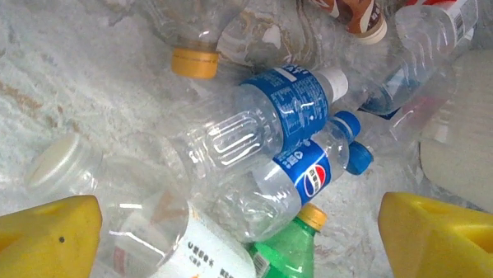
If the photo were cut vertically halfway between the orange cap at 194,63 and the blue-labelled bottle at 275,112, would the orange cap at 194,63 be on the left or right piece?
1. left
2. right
1

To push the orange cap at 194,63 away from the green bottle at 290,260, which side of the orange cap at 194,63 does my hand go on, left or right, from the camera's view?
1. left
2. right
2

